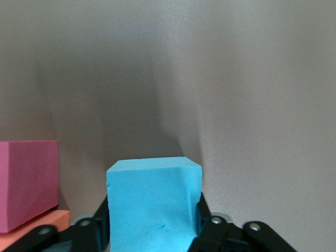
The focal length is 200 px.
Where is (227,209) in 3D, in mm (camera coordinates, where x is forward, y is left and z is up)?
(191, -55, -78)

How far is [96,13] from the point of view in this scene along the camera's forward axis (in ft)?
0.678

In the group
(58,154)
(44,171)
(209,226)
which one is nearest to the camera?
(209,226)

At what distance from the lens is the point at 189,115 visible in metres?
0.198

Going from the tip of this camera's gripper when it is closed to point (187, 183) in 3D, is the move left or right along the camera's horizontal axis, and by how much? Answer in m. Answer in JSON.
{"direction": "right", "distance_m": 0.023}

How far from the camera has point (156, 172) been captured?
0.127 meters

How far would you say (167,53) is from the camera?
20.4 centimetres

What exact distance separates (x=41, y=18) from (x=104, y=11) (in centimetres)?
6.5

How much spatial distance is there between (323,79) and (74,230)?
0.821ft

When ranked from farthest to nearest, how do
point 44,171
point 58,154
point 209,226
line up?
point 58,154
point 44,171
point 209,226

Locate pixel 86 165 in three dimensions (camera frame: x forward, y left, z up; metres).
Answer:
(0.193, 0.079, -0.037)

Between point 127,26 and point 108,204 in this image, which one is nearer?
point 108,204

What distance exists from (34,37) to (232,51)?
0.201 metres

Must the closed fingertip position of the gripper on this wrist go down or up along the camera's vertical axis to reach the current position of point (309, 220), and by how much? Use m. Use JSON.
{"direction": "down", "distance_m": 0.029}

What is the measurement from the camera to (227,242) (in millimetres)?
101

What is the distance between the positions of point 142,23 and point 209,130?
0.128m

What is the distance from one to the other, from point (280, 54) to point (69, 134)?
0.225 metres

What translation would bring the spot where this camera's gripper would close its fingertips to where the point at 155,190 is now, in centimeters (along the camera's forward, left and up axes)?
(-3.7, -0.2, 2.0)

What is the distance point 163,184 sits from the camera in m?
0.128

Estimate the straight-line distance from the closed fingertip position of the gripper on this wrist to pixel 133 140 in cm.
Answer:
6.1

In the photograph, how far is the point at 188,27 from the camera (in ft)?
0.678

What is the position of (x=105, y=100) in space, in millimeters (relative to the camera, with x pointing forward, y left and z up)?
(199, 63, 26)

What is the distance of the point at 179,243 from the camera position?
0.127m

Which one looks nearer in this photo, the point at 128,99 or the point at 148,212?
the point at 148,212

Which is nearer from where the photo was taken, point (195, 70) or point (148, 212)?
point (148, 212)

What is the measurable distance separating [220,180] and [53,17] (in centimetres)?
23.4

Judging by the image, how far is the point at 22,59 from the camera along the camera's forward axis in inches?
7.93
